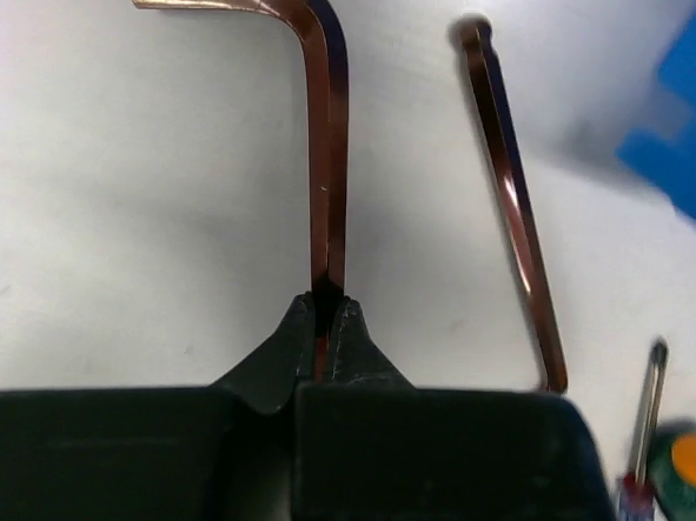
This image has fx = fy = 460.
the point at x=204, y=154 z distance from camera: 132 mm.
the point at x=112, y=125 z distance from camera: 126 mm.
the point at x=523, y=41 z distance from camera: 117 mm.
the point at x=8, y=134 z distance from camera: 127 mm.
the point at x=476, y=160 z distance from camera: 135 mm.
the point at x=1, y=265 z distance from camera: 152 mm.
